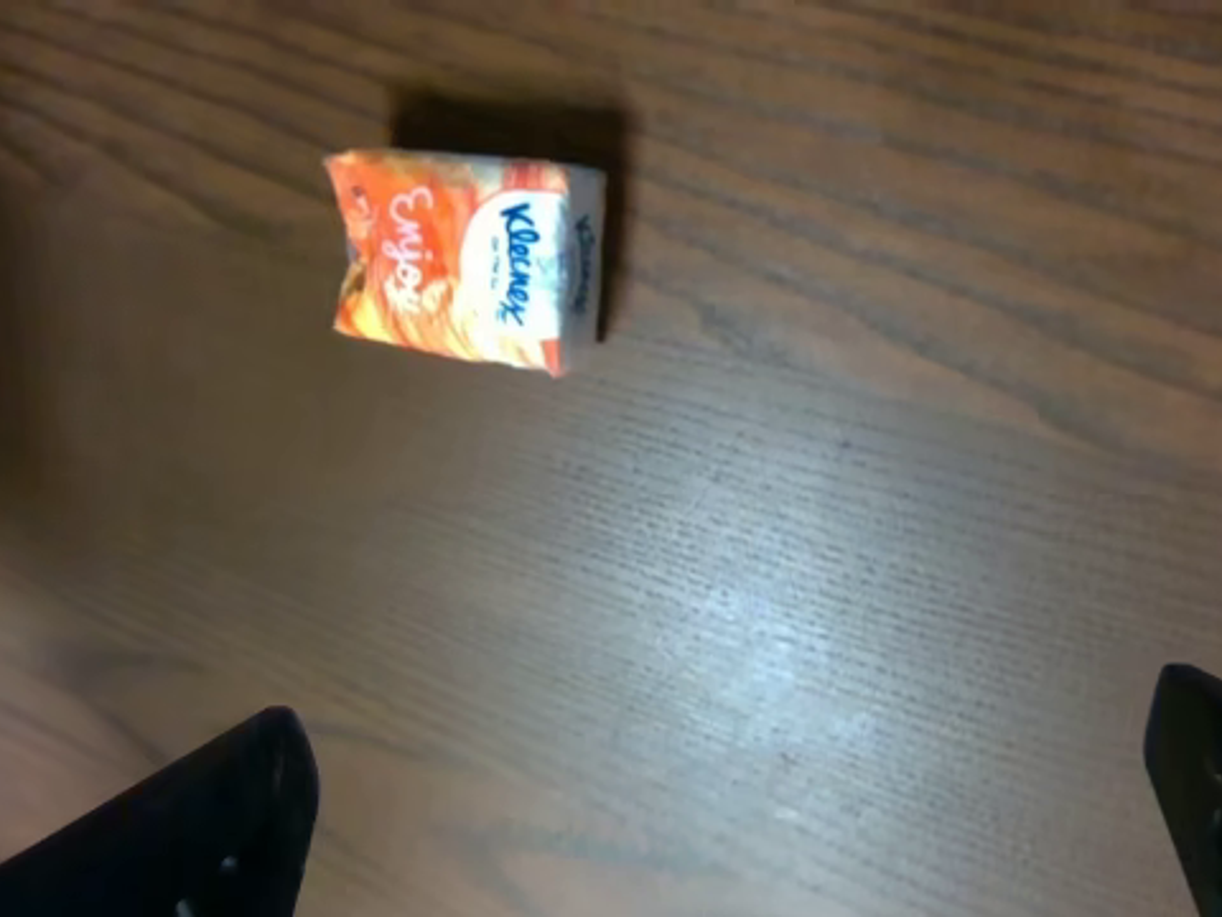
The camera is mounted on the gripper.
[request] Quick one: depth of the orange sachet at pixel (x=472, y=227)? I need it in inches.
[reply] Around 8.0 inches
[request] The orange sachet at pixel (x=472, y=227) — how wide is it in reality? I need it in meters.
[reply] Around 0.050 meters
